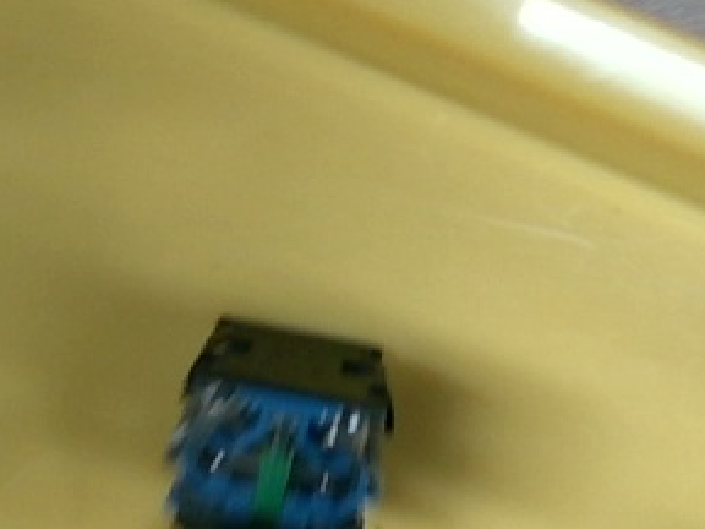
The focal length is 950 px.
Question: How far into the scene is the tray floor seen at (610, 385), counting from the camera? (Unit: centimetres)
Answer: 18 centimetres

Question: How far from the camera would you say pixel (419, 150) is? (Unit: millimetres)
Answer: 171 millimetres

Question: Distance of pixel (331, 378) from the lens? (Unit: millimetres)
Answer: 166 millimetres

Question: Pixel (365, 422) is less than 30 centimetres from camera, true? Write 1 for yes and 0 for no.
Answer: 1

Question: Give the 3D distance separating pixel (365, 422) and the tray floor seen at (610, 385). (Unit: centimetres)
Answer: 5 centimetres

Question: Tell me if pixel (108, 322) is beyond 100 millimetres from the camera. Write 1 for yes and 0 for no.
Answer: 1

